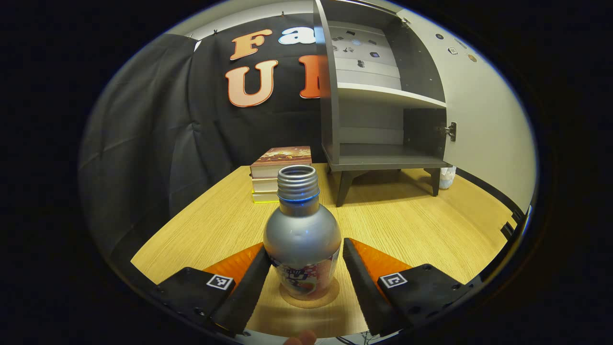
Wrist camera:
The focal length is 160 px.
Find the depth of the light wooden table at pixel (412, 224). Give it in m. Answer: Looks like 0.285 meters.
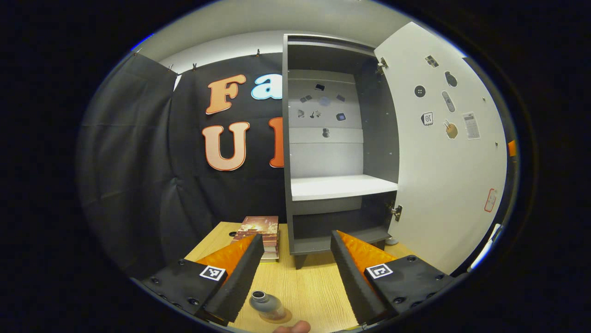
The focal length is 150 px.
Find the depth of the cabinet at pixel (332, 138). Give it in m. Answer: Looks like 0.643 meters.
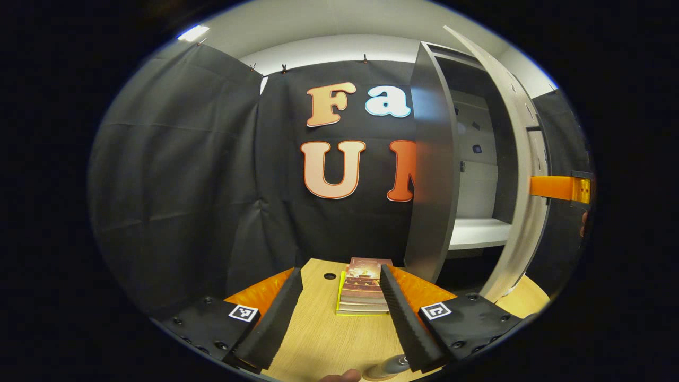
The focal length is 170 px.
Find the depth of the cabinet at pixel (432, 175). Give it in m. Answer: Looks like 0.398 meters.
